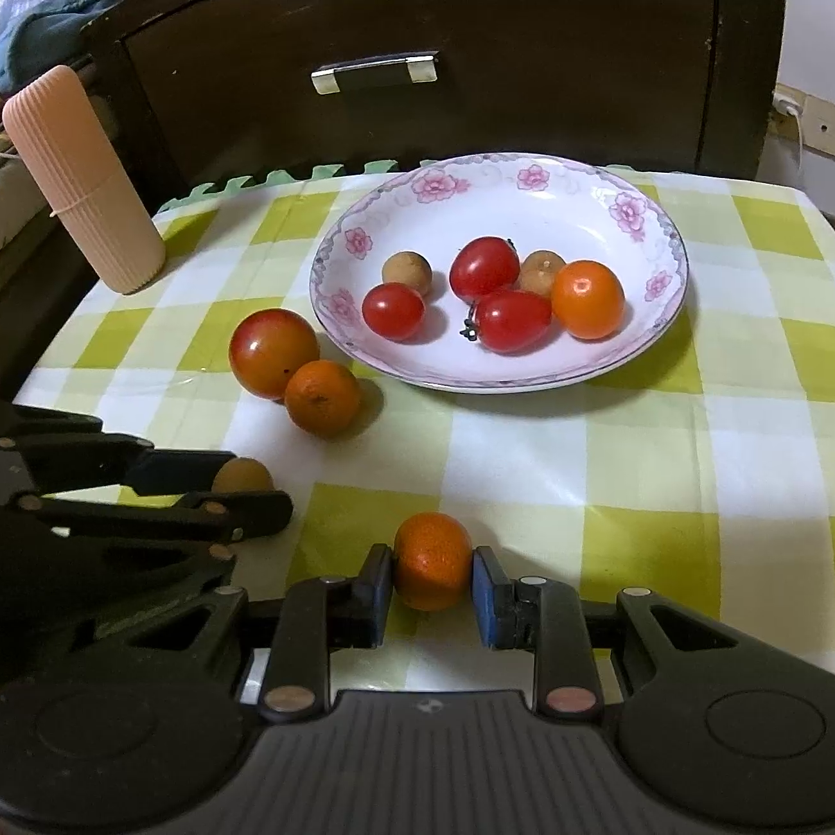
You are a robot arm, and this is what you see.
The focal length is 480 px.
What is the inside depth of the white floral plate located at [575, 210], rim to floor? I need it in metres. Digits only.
0.029
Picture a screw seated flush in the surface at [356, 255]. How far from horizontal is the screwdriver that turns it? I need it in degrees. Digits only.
44
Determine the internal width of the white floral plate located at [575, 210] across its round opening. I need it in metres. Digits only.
0.176
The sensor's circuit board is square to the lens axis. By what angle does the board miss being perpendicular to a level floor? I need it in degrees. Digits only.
57
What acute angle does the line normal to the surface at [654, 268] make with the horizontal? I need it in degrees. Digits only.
40
